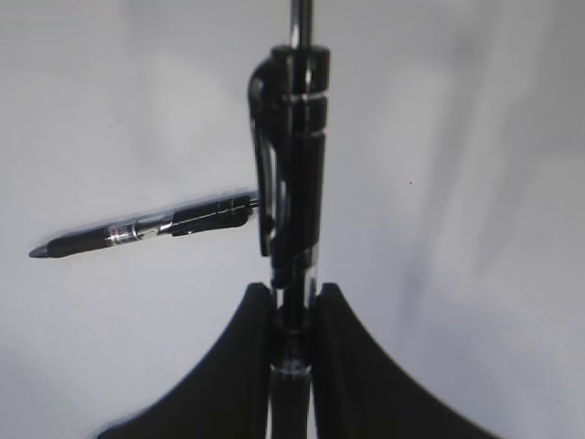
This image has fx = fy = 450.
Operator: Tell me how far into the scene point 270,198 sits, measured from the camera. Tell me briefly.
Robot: Somewhere near 3.8 in.
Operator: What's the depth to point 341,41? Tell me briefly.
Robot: 8.7 in, roughly.
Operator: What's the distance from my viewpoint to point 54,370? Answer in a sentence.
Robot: That's 11.4 in.
